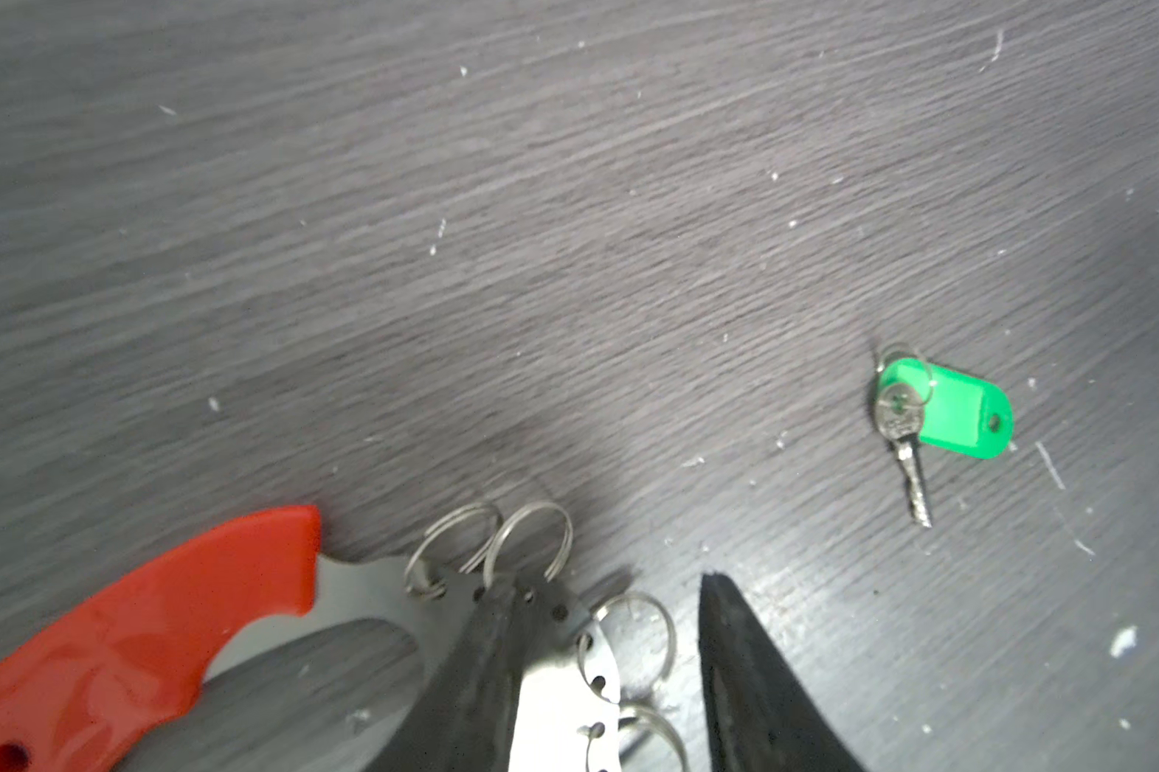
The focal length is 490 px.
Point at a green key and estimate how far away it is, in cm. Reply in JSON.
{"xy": [966, 407], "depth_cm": 15.2}
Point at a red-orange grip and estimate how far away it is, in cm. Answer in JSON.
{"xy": [52, 717], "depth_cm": 9.0}
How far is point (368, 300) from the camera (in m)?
0.118
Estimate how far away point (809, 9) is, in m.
0.159
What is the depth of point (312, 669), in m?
0.107
